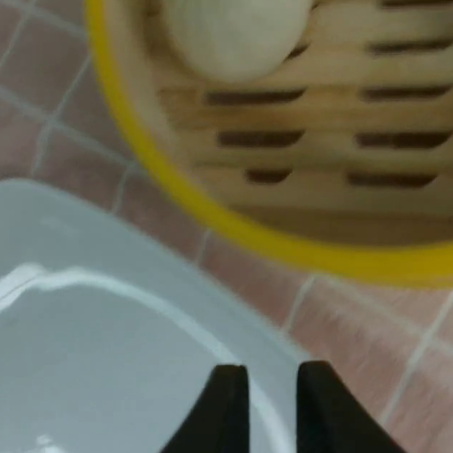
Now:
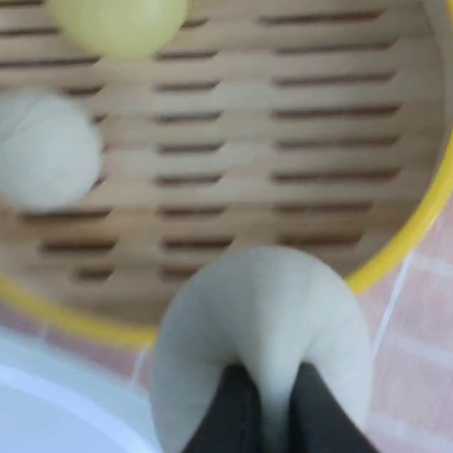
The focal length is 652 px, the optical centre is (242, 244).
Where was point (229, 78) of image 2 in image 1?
out of view
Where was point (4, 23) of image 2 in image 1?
out of view
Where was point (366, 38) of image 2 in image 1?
out of view
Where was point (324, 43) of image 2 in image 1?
out of view
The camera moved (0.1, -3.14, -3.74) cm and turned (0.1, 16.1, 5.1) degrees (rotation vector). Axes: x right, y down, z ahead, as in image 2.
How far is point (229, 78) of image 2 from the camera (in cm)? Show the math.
Same point in image 1: out of view, so can't triangulate
Depth ≈ 27.0 cm
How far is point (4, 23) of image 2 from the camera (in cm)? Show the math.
Same point in image 1: out of view, so can't triangulate
Depth ≈ 28.3 cm
